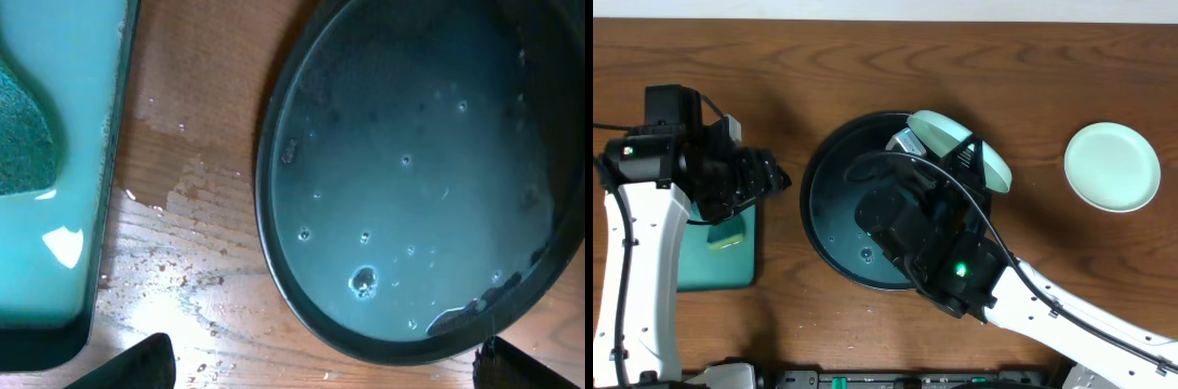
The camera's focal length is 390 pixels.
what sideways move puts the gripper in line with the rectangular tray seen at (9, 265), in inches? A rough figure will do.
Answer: Left 7 in.
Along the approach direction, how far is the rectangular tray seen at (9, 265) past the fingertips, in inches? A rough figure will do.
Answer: About 5 in.
